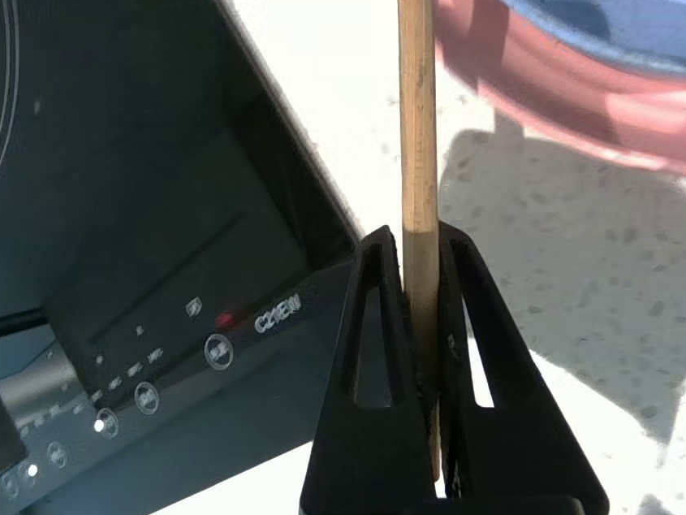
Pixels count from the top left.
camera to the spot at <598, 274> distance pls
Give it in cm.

14.1 cm.

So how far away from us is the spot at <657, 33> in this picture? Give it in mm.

116 mm.

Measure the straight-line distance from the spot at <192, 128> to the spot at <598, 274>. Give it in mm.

144 mm.

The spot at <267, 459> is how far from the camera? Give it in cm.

20.1 cm.

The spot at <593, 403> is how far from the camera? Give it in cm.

14.6 cm.

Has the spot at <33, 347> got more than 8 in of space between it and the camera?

Yes.

